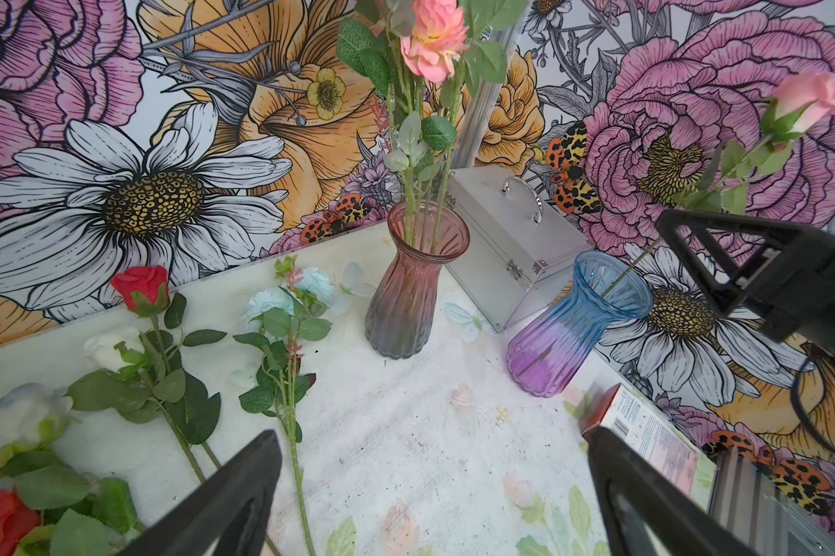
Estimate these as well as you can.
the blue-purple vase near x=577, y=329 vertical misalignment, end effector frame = down 16.4 cm
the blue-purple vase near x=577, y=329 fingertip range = 37.0 cm
